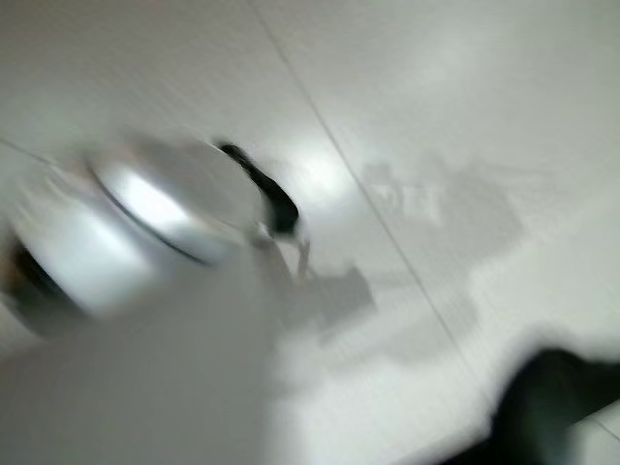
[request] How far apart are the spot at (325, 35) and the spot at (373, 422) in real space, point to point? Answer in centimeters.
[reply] 41.5cm.
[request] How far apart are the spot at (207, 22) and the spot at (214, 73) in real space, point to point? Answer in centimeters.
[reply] 4.8cm.
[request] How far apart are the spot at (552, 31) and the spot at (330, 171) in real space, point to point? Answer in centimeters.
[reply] 29.7cm.
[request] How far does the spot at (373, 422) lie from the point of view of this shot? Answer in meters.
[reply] 0.326m.
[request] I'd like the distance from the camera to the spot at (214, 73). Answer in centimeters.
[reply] 30.8cm.
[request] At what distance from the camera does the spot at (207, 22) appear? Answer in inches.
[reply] 12.0in.
